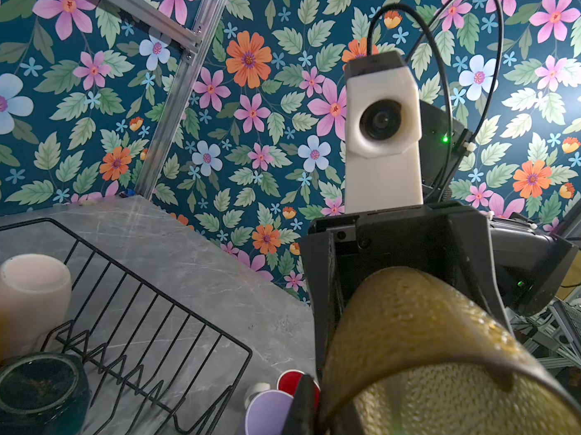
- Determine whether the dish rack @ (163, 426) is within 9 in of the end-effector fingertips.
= No.
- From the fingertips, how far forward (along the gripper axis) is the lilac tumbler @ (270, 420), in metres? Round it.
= 0.15
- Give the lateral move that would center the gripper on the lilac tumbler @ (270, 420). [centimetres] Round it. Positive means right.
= -7
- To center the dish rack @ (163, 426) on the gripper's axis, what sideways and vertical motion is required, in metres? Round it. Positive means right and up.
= [-0.21, -0.28]
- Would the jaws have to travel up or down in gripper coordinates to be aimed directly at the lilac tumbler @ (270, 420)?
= down
